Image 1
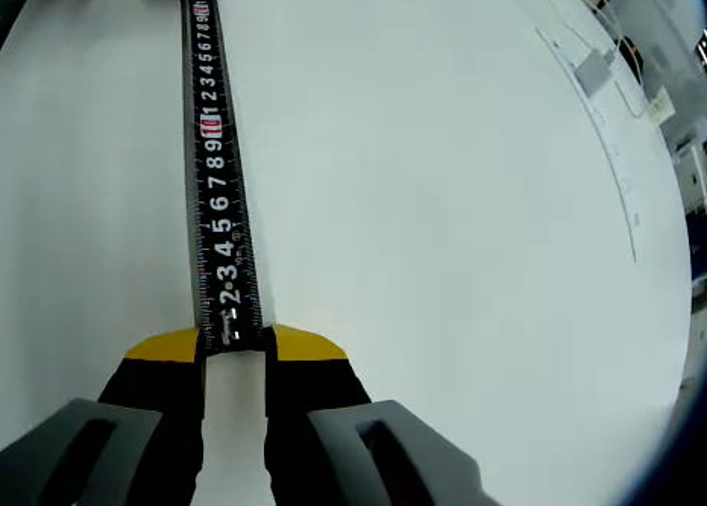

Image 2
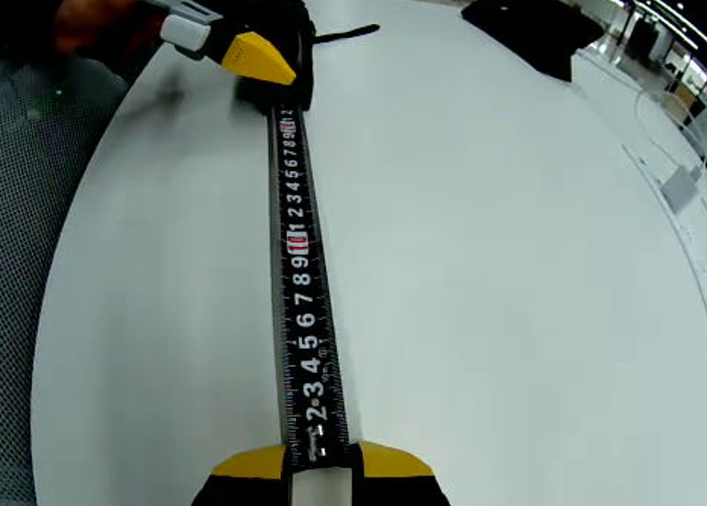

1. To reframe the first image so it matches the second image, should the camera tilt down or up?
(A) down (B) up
(B) up
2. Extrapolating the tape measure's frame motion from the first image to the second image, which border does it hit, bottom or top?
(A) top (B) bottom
(B) bottom
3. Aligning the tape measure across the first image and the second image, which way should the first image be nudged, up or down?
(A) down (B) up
(A) down
